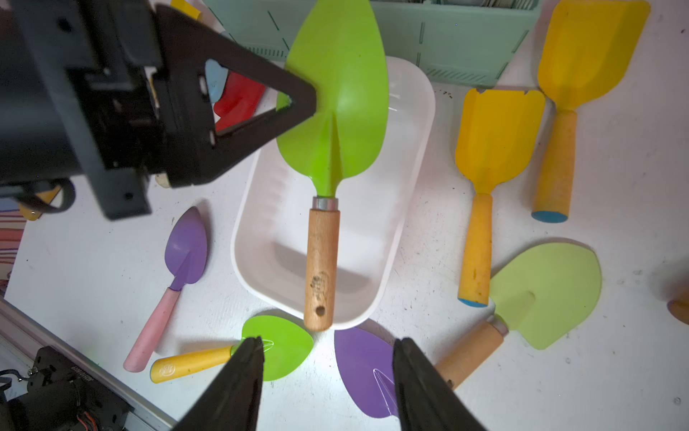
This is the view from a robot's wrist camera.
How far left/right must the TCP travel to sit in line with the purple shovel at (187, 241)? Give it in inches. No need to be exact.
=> left: 8
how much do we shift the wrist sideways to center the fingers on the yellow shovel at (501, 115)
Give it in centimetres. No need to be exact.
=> right: 17
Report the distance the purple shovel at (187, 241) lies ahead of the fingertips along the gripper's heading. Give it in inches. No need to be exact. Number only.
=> 8
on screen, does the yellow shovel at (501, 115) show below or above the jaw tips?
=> above
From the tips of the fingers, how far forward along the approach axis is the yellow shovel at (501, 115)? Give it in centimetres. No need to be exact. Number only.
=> 20
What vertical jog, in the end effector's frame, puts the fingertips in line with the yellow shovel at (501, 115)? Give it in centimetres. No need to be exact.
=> up: 6
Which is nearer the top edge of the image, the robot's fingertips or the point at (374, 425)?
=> the robot's fingertips
